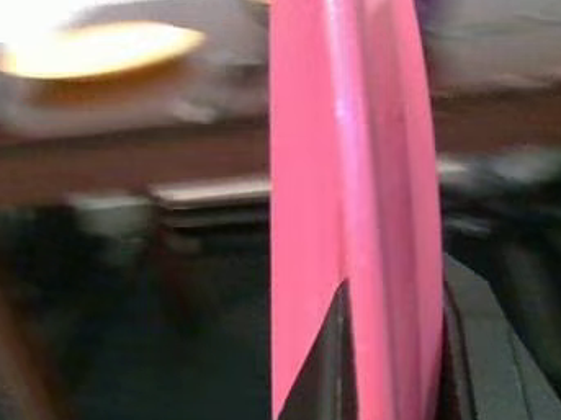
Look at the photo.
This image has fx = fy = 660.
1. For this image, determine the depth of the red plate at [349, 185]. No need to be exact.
0.06 m
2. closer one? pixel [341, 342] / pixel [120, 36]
pixel [341, 342]
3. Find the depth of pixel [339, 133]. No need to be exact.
0.07 m
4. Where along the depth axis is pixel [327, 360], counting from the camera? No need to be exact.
0.08 m
